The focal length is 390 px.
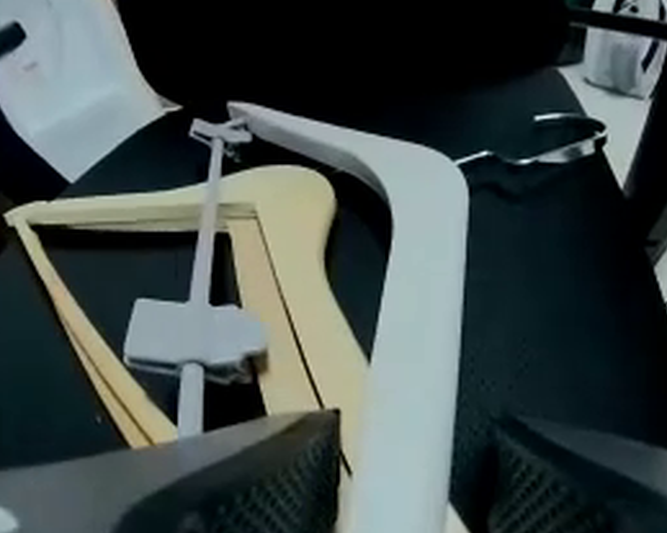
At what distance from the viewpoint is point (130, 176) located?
12.80 inches

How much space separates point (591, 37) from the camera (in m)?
0.96

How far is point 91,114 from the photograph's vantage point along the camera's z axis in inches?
28.87

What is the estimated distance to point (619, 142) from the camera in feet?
2.65

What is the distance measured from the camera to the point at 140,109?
2.532 feet

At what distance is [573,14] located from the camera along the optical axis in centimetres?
50.8

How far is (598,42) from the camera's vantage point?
35.85 inches

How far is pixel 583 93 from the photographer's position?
3.289 feet

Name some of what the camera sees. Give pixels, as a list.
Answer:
- chair seat (580, 274)
- white hanger (405, 351)
- wooden hanger (284, 225)
